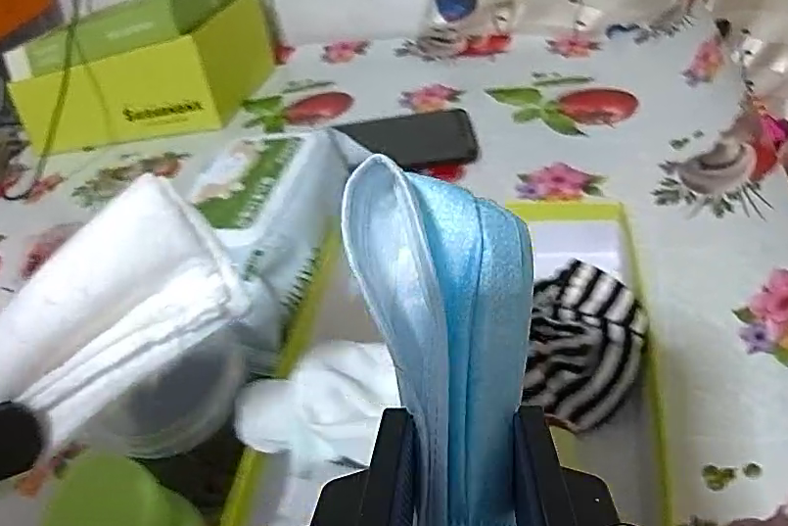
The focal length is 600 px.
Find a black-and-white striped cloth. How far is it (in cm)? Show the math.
Location: (581, 335)
Edge pixels: (577, 435), (595, 265)
Size in pixels = sqrt((595 - 577)^2 + (435 - 265)^2) = 171 px
True size: about 7.0 cm
Depth = focal length * true size / size in pixels = 600 * 7.0 / 171 = 24.6 cm
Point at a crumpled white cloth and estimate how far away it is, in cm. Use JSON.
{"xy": [322, 399], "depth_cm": 19.5}
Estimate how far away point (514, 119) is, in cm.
46.1
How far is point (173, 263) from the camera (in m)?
0.141
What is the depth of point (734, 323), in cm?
27.4
